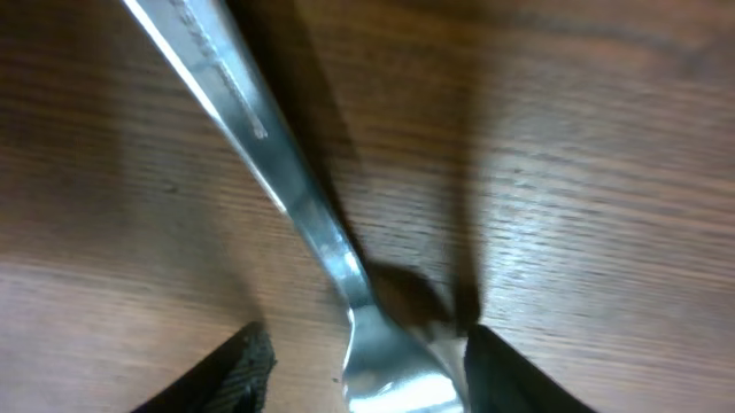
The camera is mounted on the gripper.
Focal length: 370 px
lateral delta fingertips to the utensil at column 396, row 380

right: 0.008 meters

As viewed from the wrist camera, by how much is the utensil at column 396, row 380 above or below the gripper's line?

down: 0.007 meters

